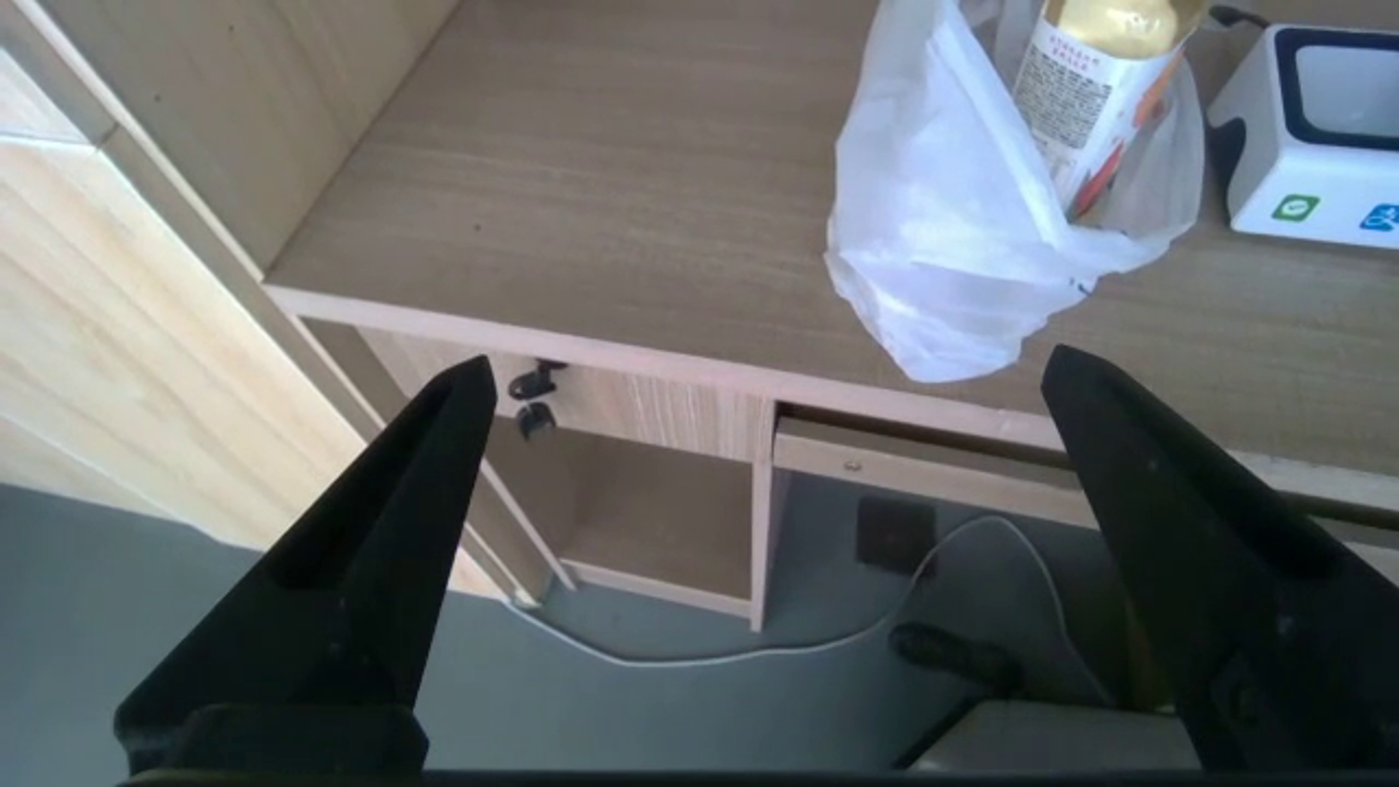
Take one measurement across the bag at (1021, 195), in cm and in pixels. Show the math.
Real span ≈ 17.0 cm
Opposite edges: (838, 176), (1197, 215)
Apparent span = √((1197 - 838)² + (215 - 176)²) = 361 px
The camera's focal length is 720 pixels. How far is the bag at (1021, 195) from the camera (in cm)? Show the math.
Depth = focal length · real span / apparent span = 720 · 17.0 / 361 = 33.9 cm
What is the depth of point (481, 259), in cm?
44.0
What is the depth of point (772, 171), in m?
0.471
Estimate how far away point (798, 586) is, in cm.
104.2
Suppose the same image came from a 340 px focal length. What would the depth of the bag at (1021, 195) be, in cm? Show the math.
Depth = focal length · real span / apparent span = 340 · 17.0 / 361 = 16.0 cm
